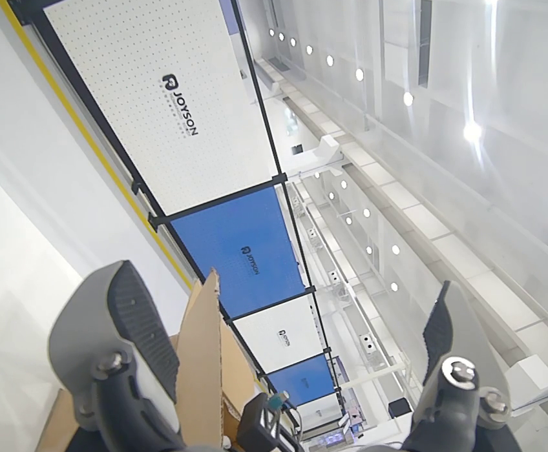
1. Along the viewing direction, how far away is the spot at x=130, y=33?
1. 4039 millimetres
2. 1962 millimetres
2.
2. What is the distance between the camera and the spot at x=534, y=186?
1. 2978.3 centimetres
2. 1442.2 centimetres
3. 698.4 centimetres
3.
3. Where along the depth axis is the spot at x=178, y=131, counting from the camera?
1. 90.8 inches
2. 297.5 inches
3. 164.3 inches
1.
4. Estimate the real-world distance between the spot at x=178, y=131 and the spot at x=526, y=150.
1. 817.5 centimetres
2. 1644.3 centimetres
1.
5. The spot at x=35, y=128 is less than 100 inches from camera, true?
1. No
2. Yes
2.
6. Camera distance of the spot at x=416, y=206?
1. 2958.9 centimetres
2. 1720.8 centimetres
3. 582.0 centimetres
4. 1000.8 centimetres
4.
